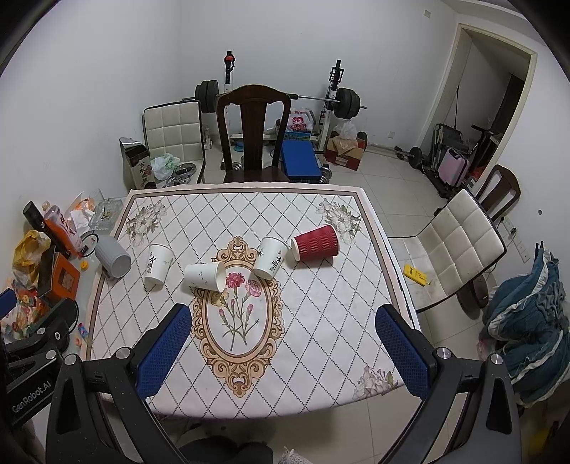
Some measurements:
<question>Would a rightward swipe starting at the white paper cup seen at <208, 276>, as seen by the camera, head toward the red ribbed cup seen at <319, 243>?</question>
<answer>yes</answer>
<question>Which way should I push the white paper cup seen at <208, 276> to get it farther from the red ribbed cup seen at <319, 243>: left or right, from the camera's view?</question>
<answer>left</answer>
